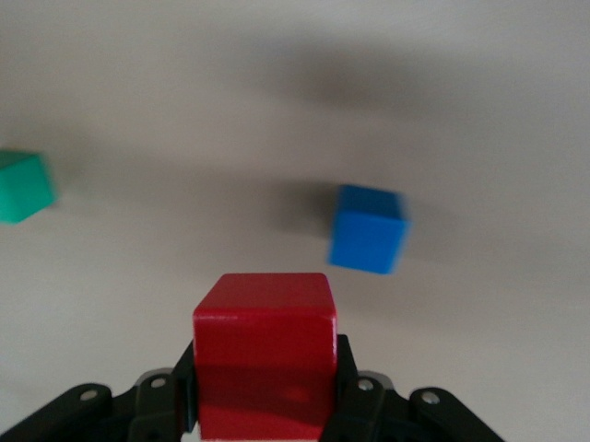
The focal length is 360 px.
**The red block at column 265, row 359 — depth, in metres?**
Approximately 0.13m.

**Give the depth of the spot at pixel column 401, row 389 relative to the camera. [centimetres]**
Roughly 40cm from the viewpoint.

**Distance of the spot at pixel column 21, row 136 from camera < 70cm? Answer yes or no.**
yes

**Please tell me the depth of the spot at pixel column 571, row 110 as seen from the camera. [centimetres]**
Its depth is about 24cm.

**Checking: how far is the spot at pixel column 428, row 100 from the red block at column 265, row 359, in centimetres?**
Roughly 21cm.

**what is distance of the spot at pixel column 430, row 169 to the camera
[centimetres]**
It's roughly 28cm from the lens.

